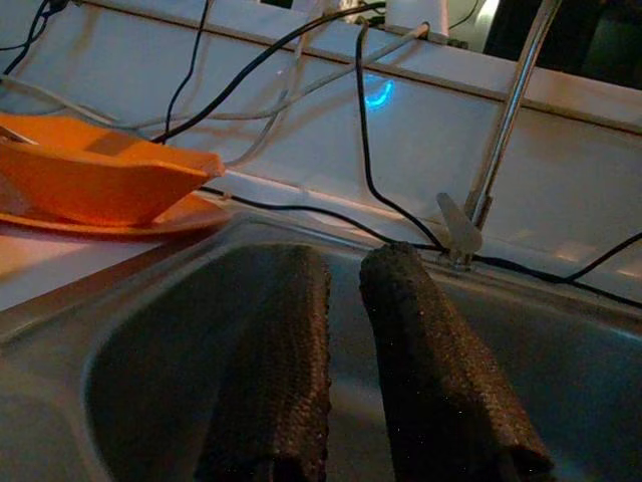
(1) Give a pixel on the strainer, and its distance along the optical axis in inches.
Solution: I don't see a strainer.
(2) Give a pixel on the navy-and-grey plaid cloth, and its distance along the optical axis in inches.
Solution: I don't see any navy-and-grey plaid cloth in this image.
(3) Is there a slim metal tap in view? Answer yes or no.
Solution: yes
